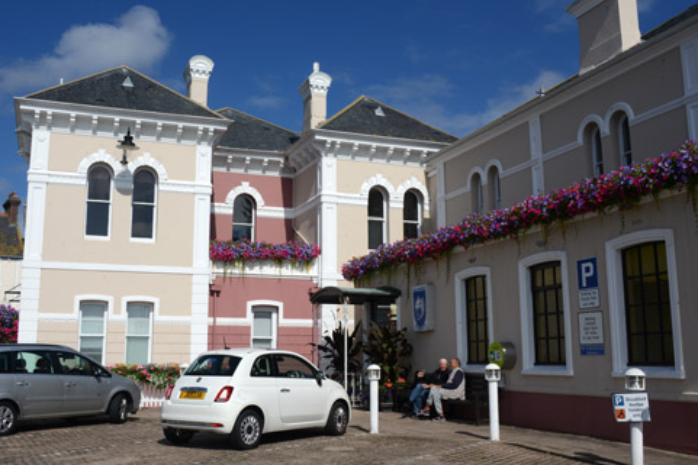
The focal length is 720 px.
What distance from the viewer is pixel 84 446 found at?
37.6ft

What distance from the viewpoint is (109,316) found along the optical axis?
65.5ft

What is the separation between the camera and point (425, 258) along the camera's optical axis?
1751 cm

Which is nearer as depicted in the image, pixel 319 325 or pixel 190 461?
pixel 190 461

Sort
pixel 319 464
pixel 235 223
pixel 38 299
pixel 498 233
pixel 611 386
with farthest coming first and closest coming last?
pixel 235 223
pixel 38 299
pixel 498 233
pixel 611 386
pixel 319 464

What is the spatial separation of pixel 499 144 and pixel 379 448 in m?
10.2

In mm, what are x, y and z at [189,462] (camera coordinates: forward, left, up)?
(9780, 2194, -3168)

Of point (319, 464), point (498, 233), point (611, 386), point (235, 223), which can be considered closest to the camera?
point (319, 464)

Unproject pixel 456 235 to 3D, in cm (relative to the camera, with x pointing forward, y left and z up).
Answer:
(1578, -235, -6)

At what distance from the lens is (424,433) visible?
505 inches

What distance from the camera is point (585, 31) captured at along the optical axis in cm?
1753

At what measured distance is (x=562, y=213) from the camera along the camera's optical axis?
42.2 feet

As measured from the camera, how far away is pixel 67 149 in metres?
20.3

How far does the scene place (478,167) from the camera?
19738 millimetres

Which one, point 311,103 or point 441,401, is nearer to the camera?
point 441,401

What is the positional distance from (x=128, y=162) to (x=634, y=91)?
13711mm

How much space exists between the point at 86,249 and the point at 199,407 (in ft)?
35.9

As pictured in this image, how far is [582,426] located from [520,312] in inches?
101

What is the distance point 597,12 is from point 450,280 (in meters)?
7.29

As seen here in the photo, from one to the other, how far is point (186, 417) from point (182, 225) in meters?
11.1

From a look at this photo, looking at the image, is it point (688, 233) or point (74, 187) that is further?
point (74, 187)

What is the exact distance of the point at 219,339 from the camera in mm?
21295

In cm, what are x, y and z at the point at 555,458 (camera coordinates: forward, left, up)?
(1015, -289, -317)
